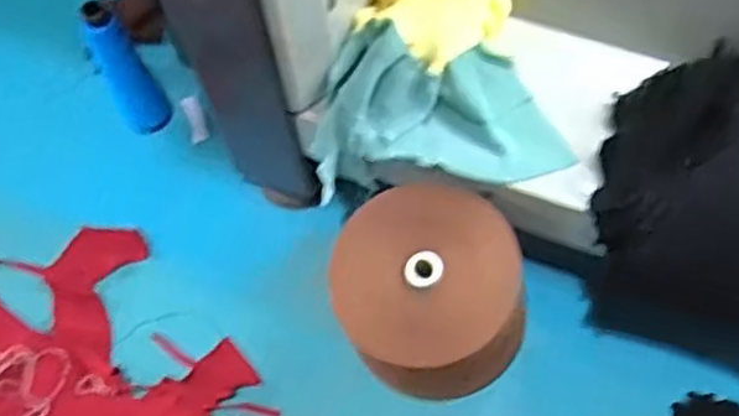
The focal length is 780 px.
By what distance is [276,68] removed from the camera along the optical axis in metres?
0.725

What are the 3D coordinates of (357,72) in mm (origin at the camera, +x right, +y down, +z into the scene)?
(-9, -119, 718)

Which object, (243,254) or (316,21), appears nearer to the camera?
(316,21)

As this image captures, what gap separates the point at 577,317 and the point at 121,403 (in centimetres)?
48.1

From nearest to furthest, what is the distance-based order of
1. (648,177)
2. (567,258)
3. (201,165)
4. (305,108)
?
(648,177) → (305,108) → (567,258) → (201,165)

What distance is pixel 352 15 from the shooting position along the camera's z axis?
2.438 ft

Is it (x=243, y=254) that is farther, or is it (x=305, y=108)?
(x=243, y=254)

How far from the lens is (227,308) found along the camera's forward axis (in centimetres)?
85.0

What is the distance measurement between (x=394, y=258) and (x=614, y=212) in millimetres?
190

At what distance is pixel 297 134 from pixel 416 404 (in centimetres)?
29.4

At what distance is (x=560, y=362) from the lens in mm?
787

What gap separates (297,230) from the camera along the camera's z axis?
0.867 metres

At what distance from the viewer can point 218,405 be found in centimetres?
79.0

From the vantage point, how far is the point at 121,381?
0.793m

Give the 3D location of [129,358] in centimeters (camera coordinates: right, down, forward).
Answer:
(-25.0, 16.0, 82.5)

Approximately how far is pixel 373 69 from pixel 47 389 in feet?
1.499

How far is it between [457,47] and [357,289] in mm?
233

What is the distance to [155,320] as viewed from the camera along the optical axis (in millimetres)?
850

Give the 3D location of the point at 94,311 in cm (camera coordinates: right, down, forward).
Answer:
(-29.7, 11.5, 86.2)

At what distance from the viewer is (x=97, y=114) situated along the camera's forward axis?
101.6cm

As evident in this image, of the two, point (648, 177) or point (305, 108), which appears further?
point (305, 108)

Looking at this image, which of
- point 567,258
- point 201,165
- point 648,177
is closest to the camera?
point 648,177

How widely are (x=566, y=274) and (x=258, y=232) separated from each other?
0.347 metres
